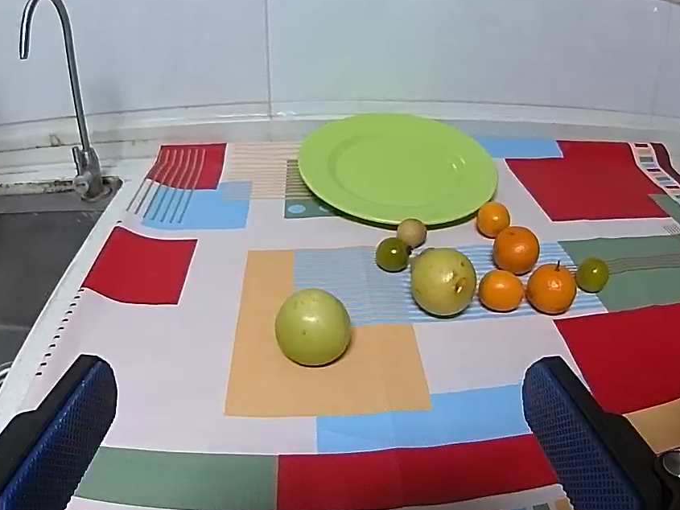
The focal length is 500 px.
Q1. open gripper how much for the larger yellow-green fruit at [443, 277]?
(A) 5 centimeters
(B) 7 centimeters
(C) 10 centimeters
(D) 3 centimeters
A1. (A)

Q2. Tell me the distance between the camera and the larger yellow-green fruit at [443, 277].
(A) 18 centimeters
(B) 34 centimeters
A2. (B)

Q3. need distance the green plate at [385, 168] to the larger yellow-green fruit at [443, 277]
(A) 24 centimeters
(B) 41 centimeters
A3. (A)

